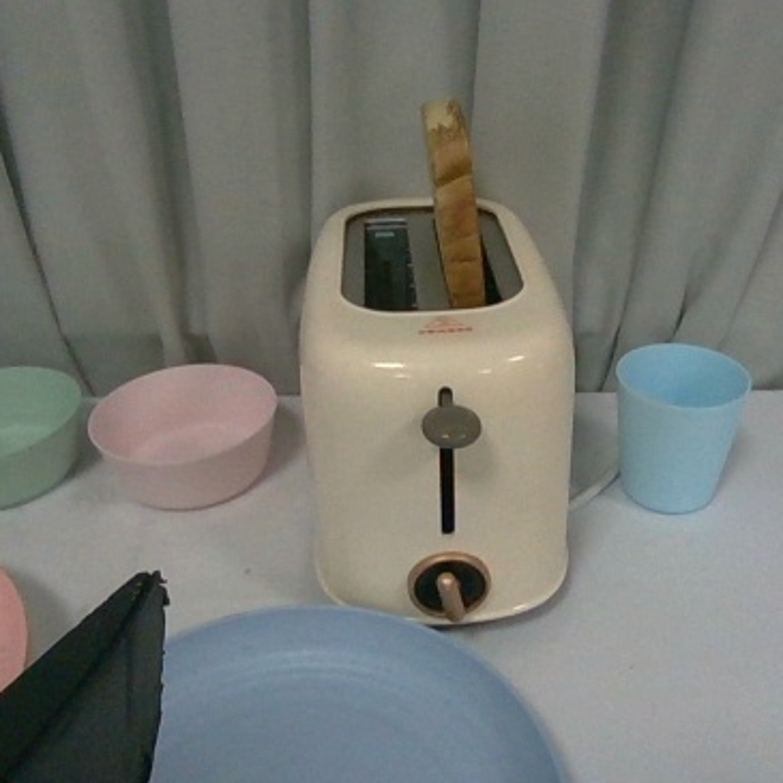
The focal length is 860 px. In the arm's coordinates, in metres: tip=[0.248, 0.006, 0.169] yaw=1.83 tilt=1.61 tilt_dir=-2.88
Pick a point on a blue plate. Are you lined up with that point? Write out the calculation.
Blue plate: at (344, 749)
Where the gripper would land if lowered straight down: below the image
Gap right in the image ≈ -0.044 m
Gap up in the image ≈ 0.176 m
Image right, in the arm's axes = (cos(yaw), sin(yaw)) = (cos(1.83), sin(1.83)) = (-0.256, 0.967)
Image up, in the arm's axes = (-sin(yaw), cos(yaw)) = (-0.967, -0.256)
Move = gap right × image right + gap up × image up = -0.044 × (-0.256, 0.967) + 0.176 × (-0.967, -0.256) = (-0.159, -0.088) m
New position = tip + move = (0.248, 0.006) + (-0.159, -0.088) = (0.089, -0.082) m
Distance to move = √((-0.159)² + (-0.088)²) = 0.182 m
Lined up (within 0.02 m)? 0.182 ≥ 0.02, so no
